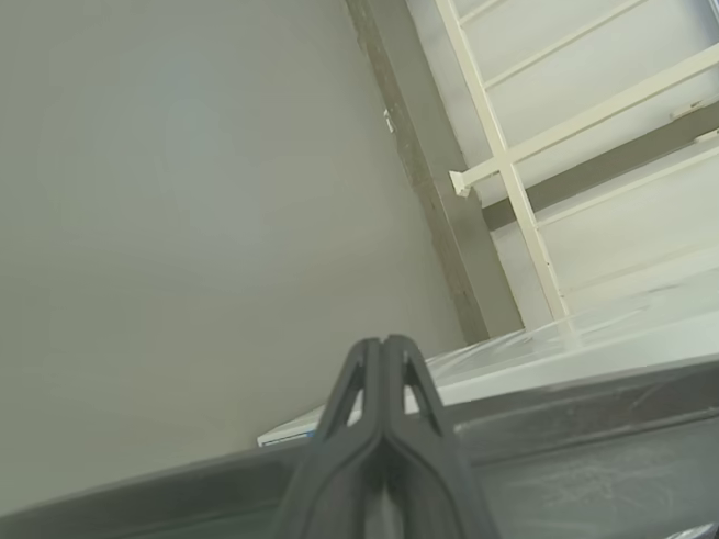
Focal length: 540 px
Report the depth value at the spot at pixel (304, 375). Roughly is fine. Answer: Roughly 83 centimeters
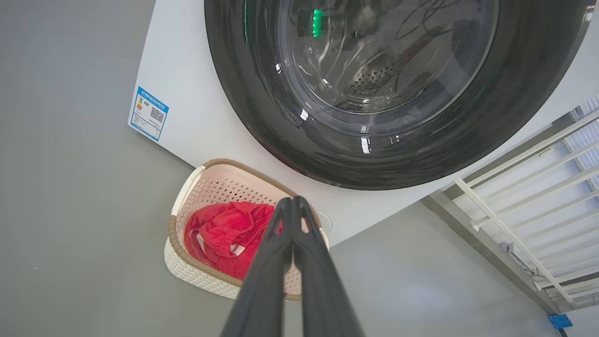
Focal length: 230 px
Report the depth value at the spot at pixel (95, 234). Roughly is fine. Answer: Roughly 35 centimeters
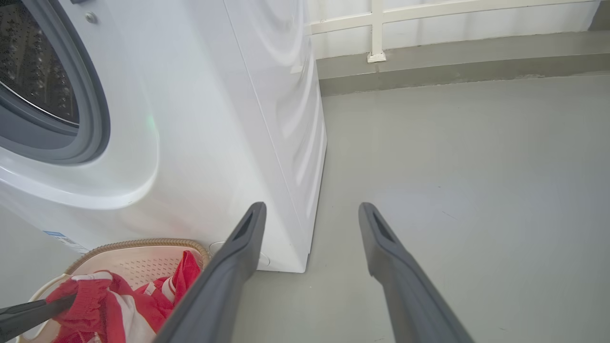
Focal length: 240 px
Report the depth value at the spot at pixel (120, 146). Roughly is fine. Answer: Roughly 27 centimeters
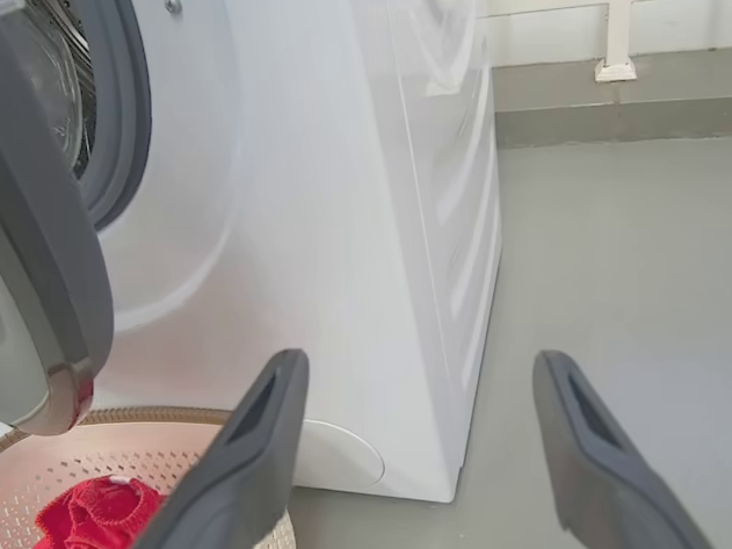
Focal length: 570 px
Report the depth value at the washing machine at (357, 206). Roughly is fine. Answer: Roughly 30 centimeters
